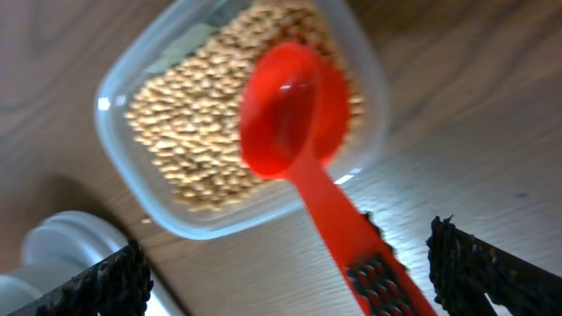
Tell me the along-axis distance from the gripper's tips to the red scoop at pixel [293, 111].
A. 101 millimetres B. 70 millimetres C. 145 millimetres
B.
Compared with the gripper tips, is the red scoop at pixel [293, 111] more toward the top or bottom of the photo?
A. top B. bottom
A.
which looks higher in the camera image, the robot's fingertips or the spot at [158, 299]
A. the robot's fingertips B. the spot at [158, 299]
A.
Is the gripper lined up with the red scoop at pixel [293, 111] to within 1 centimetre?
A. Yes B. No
B.
